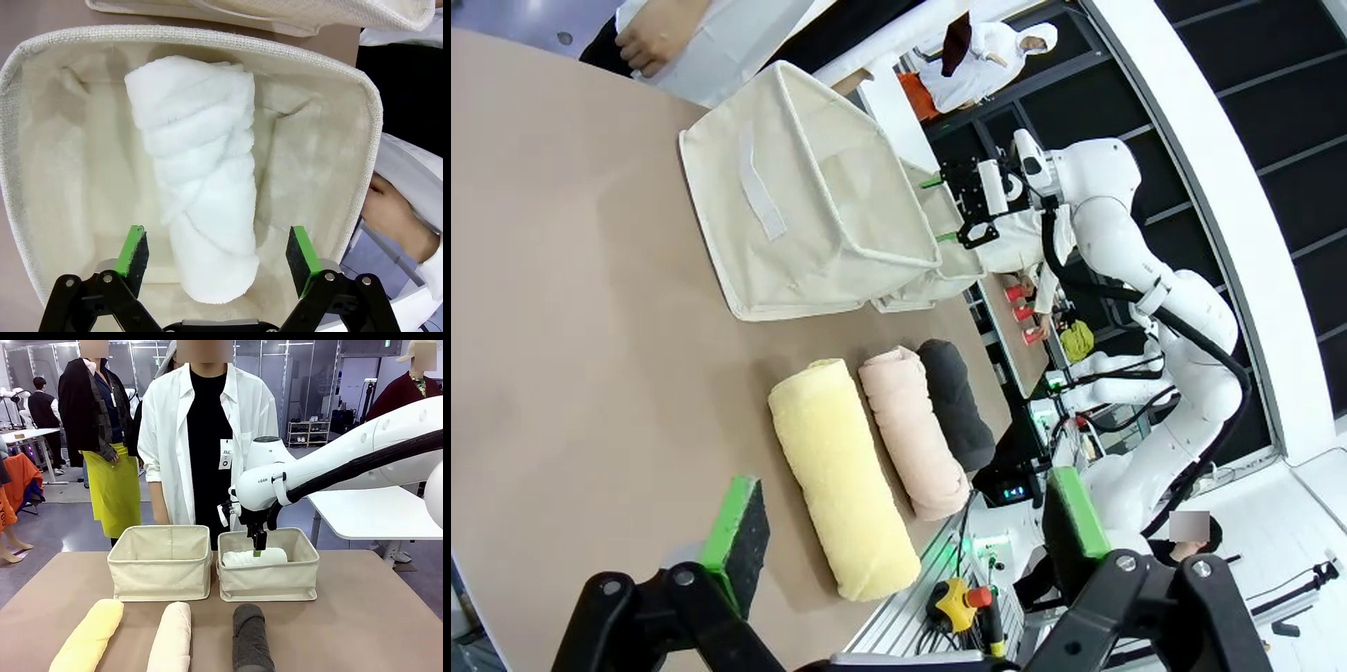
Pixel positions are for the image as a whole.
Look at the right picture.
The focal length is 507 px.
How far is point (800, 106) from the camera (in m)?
0.526
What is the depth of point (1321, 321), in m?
3.461
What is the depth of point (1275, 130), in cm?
340.8
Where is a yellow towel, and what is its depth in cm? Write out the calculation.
Pixel: (844, 478)
Edge pixels: (803, 497), (880, 469)
Size in the image = sqrt((880 - 803)^2 + (497 - 469)^2) = 82 px
Real size ≈ 7.3 cm
Depth = focal length * real size / size in the image = 507 * 7.3 / 82 = 45.1 cm
